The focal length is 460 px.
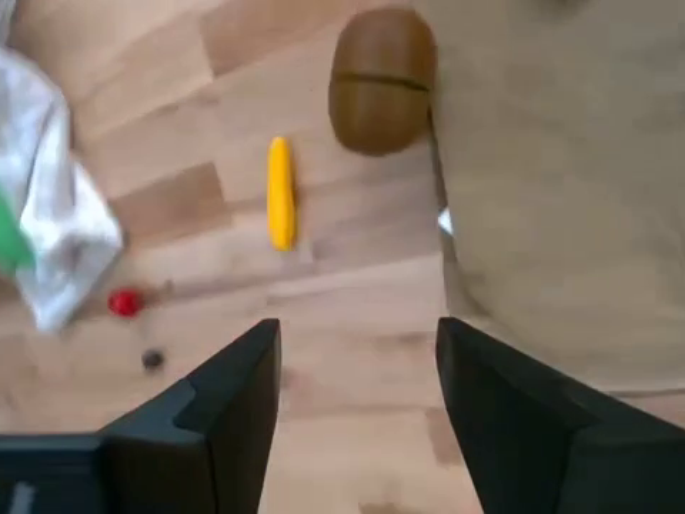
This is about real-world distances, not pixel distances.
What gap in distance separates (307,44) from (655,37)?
0.163 meters

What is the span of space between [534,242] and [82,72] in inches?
12.37

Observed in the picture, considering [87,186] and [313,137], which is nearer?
[313,137]

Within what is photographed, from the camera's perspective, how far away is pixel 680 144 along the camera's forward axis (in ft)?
0.671

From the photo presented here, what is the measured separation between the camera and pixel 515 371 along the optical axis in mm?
78

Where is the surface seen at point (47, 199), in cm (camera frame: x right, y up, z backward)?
(-20.8, 4.1, -31.6)

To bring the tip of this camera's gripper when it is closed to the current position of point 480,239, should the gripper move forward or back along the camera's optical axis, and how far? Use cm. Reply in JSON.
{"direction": "forward", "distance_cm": 13.0}

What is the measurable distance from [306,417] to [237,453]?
0.865 feet

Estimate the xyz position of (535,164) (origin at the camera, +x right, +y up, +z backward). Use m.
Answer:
(0.090, 0.043, -0.221)

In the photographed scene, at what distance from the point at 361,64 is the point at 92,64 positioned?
0.218 metres

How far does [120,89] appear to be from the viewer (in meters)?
0.307

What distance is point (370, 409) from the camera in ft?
0.983

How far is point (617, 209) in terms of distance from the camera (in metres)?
0.224

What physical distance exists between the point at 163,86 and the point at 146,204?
3.25 inches

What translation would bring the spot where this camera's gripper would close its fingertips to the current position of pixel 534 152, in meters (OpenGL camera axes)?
(0.084, 0.068, -0.110)

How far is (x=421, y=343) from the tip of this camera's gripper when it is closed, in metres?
0.175

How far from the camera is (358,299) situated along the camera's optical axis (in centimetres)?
28.3

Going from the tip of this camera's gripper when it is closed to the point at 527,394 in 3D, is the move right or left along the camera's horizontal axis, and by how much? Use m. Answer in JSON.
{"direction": "right", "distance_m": 0.022}

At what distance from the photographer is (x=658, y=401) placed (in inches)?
9.42

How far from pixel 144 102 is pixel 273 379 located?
272mm

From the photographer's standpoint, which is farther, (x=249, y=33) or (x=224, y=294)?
(x=224, y=294)

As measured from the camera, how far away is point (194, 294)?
0.329m

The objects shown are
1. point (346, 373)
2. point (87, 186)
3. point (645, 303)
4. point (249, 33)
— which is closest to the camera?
point (645, 303)

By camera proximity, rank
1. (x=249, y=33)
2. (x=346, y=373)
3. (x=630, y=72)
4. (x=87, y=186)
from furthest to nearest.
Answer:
(x=87, y=186) > (x=346, y=373) > (x=249, y=33) > (x=630, y=72)

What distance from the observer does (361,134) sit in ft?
0.698

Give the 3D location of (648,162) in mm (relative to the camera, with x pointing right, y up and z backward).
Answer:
(135, 42, -209)

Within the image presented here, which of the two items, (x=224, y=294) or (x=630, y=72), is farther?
(x=224, y=294)
